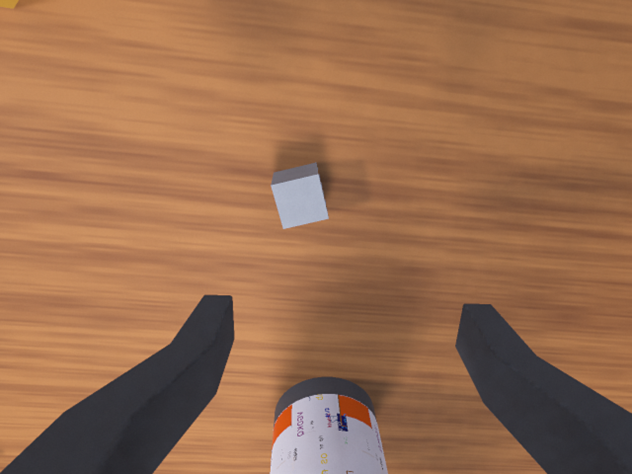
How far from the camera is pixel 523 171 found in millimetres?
216

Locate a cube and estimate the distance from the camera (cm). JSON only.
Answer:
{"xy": [299, 196], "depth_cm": 19.3}

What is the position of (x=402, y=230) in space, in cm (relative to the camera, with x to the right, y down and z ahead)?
(4.8, -0.4, 22.8)

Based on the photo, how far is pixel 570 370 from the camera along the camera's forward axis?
10.80 inches

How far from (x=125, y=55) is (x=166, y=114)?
0.097ft

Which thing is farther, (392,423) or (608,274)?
(392,423)

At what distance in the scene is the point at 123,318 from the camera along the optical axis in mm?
244

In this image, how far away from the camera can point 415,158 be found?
0.211 metres

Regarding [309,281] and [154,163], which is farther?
[309,281]

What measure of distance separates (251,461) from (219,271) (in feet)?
0.522

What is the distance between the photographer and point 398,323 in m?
0.253

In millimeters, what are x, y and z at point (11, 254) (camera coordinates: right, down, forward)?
(-168, 10, 224)

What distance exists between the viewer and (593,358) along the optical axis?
0.889ft

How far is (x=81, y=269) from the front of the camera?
0.753 feet

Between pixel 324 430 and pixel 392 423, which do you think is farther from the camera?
pixel 392 423

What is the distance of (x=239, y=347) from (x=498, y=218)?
0.563ft

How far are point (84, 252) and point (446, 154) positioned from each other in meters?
0.203

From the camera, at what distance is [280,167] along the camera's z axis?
210 mm
